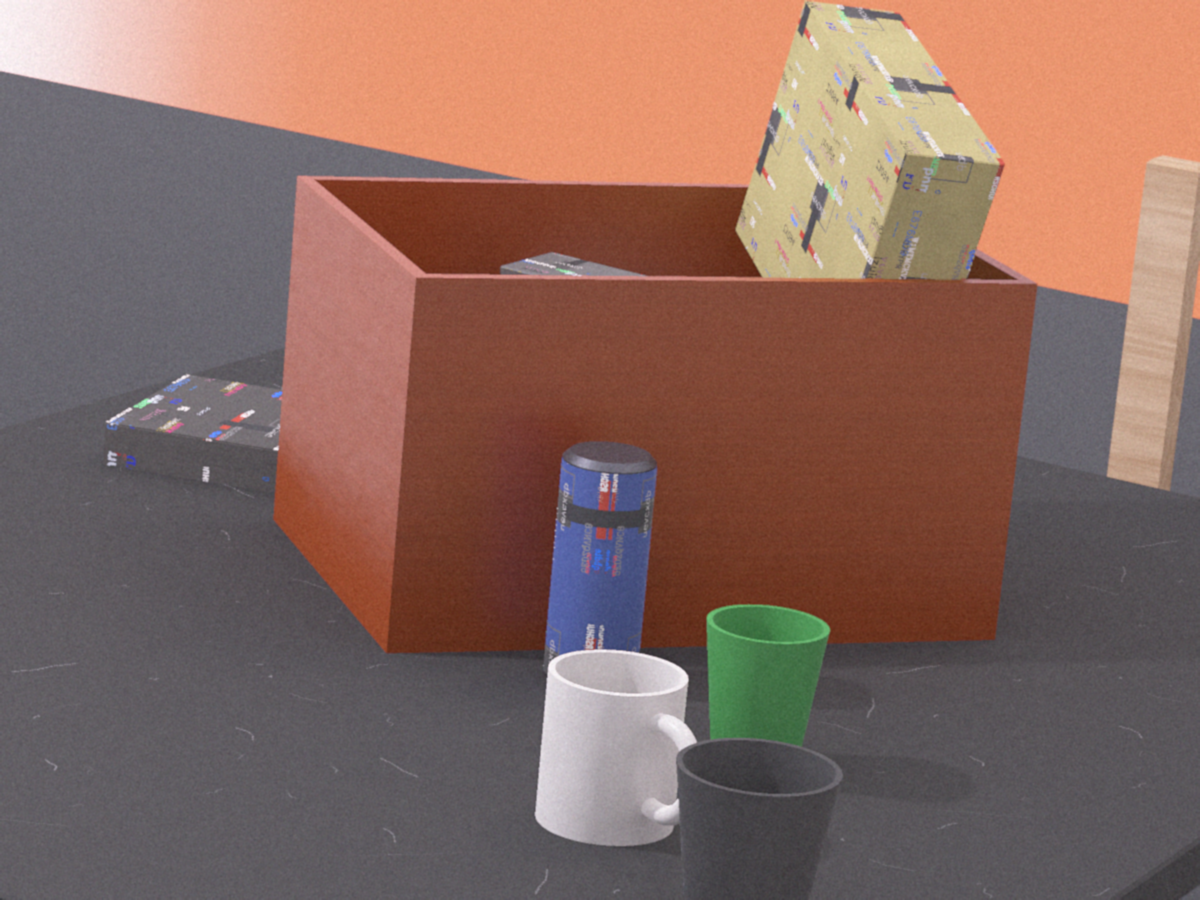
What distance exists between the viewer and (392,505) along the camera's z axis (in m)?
2.29

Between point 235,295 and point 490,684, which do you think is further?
point 235,295

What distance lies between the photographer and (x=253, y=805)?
205.0cm

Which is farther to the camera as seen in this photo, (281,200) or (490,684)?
(281,200)

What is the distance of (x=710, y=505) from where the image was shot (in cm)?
234.3

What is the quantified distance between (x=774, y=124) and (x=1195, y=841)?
58.7cm

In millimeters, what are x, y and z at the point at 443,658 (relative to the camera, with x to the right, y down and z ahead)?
(-89, 119, 2303)

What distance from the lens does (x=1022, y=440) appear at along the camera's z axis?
20.167 ft

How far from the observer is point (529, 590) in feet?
7.61

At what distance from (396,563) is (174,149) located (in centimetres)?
548.6

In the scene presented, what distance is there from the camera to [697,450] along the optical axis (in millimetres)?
2330

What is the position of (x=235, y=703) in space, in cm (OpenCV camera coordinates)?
(-19.8, 13.8, 219.7)

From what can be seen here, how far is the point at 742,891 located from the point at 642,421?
46.0 centimetres

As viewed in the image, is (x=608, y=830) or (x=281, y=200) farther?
(x=281, y=200)

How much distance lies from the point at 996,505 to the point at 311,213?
44.9 centimetres

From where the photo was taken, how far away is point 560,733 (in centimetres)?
203.7

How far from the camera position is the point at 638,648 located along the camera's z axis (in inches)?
89.61
